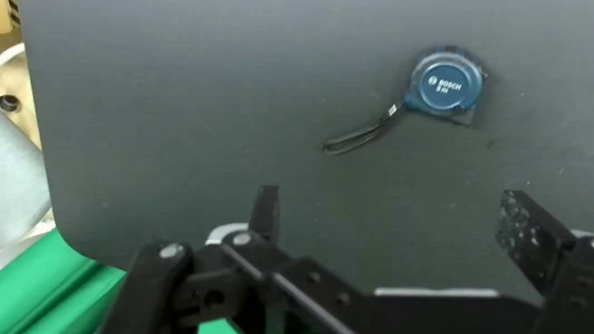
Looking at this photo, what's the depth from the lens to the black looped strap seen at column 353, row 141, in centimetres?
It's about 42.5 cm away.
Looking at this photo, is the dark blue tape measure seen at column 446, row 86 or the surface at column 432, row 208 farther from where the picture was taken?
the surface at column 432, row 208
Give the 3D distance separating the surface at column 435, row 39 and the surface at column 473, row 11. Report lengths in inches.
The distance is about 1.5 in.
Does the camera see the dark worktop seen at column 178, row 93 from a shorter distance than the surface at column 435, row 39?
Nope
